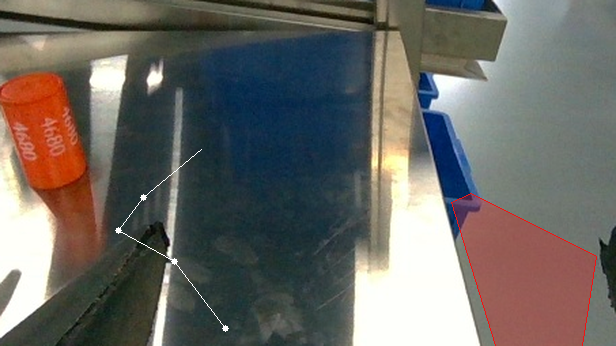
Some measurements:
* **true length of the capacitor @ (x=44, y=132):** 95 mm
